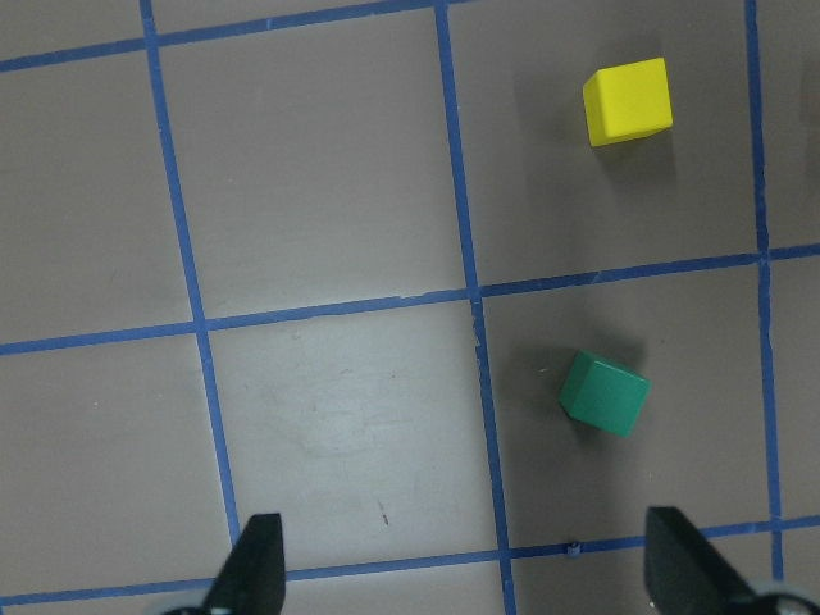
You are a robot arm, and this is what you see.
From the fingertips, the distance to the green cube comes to 33.1 centimetres.
